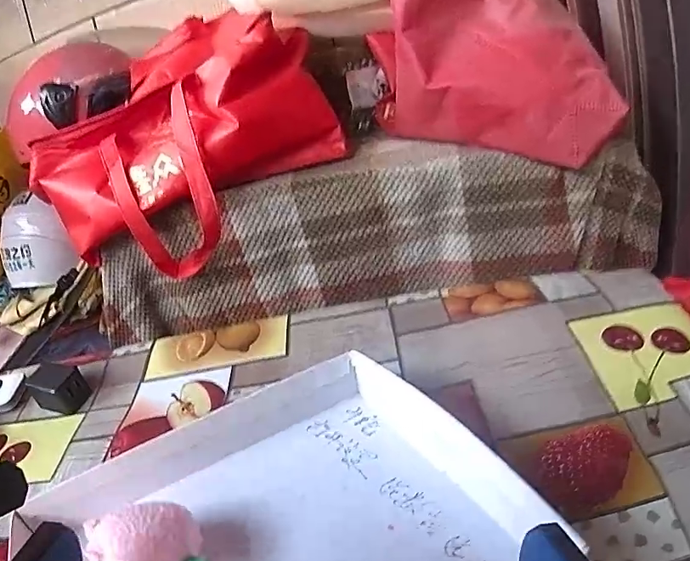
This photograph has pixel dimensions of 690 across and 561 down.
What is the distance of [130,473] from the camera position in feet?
1.16

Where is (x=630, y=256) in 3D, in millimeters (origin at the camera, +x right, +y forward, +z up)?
(365, 602, 45)

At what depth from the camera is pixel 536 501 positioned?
253 millimetres

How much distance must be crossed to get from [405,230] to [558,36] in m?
0.30

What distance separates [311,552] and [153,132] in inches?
20.79

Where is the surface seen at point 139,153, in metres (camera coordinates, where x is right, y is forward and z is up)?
(-0.250, 0.610, 0.167)

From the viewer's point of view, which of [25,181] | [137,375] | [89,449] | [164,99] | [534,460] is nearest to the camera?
[534,460]

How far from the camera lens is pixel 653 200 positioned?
0.57 metres

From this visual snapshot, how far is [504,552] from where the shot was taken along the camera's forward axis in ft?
0.87

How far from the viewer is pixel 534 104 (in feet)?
1.73

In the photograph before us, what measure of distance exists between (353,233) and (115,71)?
0.46 meters

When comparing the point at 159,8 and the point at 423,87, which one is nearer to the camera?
the point at 423,87

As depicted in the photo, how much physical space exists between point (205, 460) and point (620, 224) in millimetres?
536

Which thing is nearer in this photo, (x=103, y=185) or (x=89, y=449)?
(x=89, y=449)

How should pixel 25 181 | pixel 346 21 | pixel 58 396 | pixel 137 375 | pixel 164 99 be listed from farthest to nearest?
pixel 25 181
pixel 346 21
pixel 164 99
pixel 137 375
pixel 58 396

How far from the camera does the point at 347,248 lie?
650 millimetres

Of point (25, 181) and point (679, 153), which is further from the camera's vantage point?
point (25, 181)

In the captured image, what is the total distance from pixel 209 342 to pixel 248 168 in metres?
0.22

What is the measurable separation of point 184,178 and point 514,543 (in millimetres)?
508

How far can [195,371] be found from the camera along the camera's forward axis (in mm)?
514

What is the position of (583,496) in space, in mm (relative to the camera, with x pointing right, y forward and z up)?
(158, 293, -132)

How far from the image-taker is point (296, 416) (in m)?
0.41

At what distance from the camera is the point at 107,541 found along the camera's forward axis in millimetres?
271
